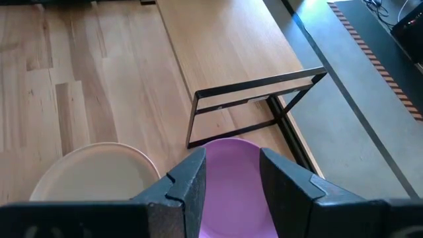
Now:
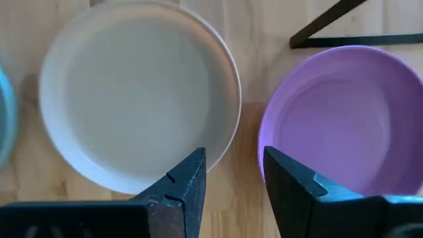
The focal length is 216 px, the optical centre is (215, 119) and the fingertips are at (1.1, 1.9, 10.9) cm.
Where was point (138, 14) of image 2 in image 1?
[93, 152]
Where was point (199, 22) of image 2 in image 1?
[130, 148]
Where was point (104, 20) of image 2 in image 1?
[71, 161]
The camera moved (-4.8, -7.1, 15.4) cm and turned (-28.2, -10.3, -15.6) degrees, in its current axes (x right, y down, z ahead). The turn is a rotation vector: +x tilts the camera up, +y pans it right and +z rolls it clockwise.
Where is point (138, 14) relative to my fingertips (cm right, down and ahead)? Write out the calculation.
In image 1: (93, 152)
Lens distortion: small
With the camera's turn undone = (93, 152) rotated by (28.2, 10.3, 15.6) degrees = (143, 15)
Parallax in x = 143 - 138 = 5 px, too small to triangulate
Depth: about 20.7 cm
Right of the camera: about -7.5 cm
Down from the camera: about -10.2 cm
Offset = (right, down, depth) - fingertips = (-7.5, -10.2, 20.7) - (1.1, 1.9, 10.9) = (-8.6, -12.1, 9.8) cm
Would closing now pinch that exact spot? no
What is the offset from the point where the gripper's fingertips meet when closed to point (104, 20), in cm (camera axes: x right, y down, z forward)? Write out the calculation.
In image 1: (71, 161)
Lens distortion: small, but there's too little parallax to triangulate reliably
Depth: about 20.2 cm
Right of the camera: about -10.6 cm
Down from the camera: about -9.4 cm
Offset = (right, down, depth) - fingertips = (-10.6, -9.4, 20.2) - (1.1, 1.9, 10.9) = (-11.7, -11.3, 9.3) cm
Would closing now pinch that exact spot? no
